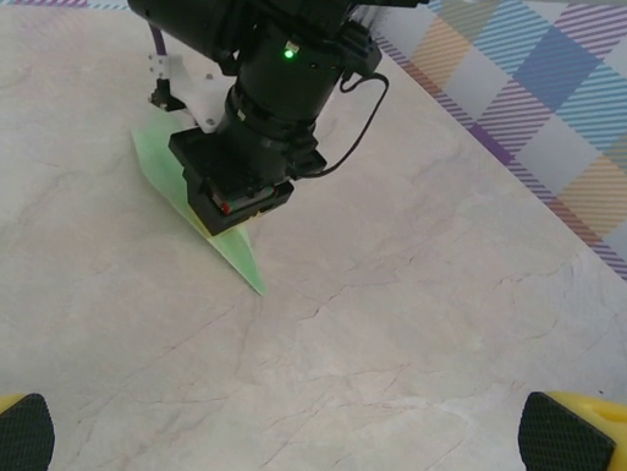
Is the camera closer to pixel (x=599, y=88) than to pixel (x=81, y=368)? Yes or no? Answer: No
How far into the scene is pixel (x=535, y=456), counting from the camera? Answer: Looks like 9.1 cm.
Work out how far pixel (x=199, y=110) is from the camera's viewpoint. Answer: Around 34.1 cm.
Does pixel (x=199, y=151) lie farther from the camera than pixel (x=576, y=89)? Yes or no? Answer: No
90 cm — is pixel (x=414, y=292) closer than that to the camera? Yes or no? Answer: Yes
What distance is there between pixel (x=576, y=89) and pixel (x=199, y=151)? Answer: It's about 61.4 cm.
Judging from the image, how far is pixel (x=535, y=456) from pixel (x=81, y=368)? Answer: They're about 28.3 cm apart.
